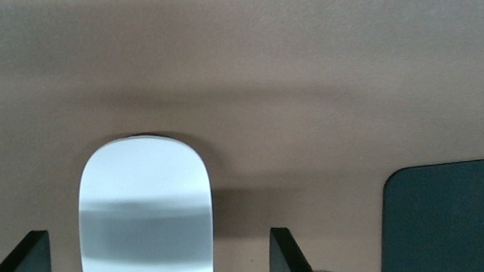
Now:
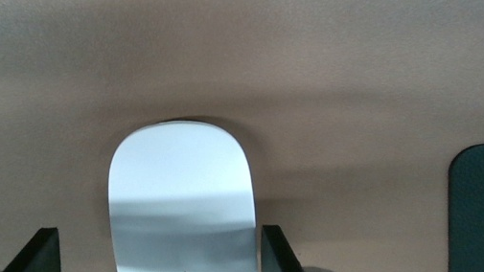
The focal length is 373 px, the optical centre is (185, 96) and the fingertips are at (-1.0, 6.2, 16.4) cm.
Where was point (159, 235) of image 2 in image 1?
[125, 235]
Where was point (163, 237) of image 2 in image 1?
[128, 237]
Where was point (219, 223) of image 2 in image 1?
[181, 224]
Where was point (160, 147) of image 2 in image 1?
[129, 158]
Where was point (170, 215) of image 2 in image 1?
[135, 217]
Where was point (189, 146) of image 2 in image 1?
[155, 157]
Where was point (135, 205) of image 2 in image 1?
[104, 207]
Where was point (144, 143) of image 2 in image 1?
[114, 154]
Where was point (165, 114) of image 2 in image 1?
[135, 128]
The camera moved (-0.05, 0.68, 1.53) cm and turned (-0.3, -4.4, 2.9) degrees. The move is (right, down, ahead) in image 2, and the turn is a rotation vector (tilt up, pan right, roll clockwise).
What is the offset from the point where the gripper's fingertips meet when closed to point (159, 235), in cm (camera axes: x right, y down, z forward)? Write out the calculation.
Match in image 1: (125, 235)
Lens distortion: small
With the camera's turn undone = (125, 235) rotated by (0.3, 4.4, -2.9) degrees = (161, 234)
Disparity in x = 161 - 159 = 2 px, too small to triangulate
Estimated depth: about 15.3 cm
Right of the camera = (x - centre x) * depth / focal length = (159 - 185) * 15.3 / 373 = -1.1 cm
Down from the camera = (y - centre y) * depth / focal length = (235 - 96) * 15.3 / 373 = 5.7 cm
Offset = (right, down, depth) - fingertips = (-1.1, 5.7, 15.3) - (-1.0, 6.2, 16.4) = (-0.1, -0.5, -1.1) cm
If I closed now, would that point be between the fingertips? yes
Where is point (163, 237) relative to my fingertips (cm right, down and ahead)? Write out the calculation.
Match in image 1: (128, 237)
Lens distortion: small
With the camera's turn undone = (128, 237) rotated by (0.3, 4.4, -2.9) degrees = (164, 236)
Disparity in x = 164 - 163 = 1 px, too small to triangulate
Estimated depth: about 15.3 cm
Right of the camera = (x - centre x) * depth / focal length = (163 - 185) * 15.3 / 373 = -0.9 cm
Down from the camera = (y - centre y) * depth / focal length = (237 - 96) * 15.3 / 373 = 5.8 cm
Offset = (right, down, depth) - fingertips = (-0.9, 5.8, 15.3) - (-1.0, 6.2, 16.4) = (0.1, -0.4, -1.1) cm
If I closed now, would that point be between the fingertips? yes
